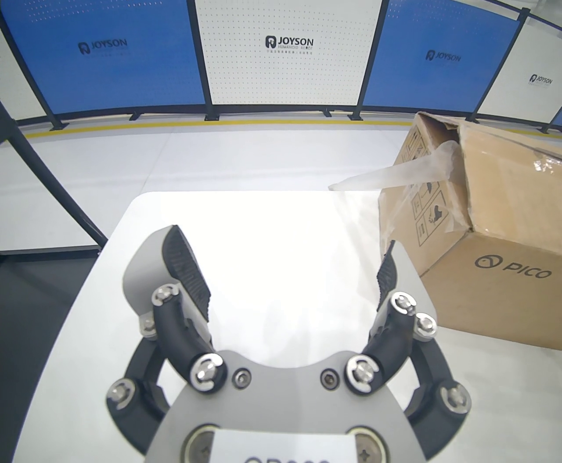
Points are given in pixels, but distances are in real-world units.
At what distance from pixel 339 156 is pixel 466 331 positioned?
1644 mm

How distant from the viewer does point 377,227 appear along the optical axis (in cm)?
36.3

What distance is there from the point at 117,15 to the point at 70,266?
79.08 inches

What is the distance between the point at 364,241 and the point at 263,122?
2.061m

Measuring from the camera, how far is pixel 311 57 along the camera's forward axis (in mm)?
1793

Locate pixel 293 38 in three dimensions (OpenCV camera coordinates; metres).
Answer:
(0.052, -1.607, 1.670)

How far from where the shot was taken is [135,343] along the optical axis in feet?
0.758

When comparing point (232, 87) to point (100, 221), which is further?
point (232, 87)

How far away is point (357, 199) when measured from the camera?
0.407 m

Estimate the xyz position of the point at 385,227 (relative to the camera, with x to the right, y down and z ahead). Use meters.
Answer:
(0.155, -0.006, 0.328)

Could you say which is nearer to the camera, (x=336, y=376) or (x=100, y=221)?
(x=336, y=376)

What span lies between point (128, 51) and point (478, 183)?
2429 mm

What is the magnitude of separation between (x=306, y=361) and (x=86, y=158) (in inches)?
83.91

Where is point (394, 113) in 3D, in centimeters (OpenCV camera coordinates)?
(124.8, -136.4, 237.2)

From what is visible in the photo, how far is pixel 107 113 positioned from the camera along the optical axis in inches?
73.90

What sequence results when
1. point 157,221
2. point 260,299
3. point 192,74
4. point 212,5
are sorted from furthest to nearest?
1. point 192,74
2. point 212,5
3. point 157,221
4. point 260,299

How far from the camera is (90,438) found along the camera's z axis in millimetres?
173

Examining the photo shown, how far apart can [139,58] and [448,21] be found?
8.865 ft

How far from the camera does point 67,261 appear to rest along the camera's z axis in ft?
1.717

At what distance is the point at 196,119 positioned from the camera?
2019 millimetres

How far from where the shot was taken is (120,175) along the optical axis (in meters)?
1.394

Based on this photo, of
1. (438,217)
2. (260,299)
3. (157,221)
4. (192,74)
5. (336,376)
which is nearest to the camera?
(336,376)

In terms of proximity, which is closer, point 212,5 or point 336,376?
point 336,376
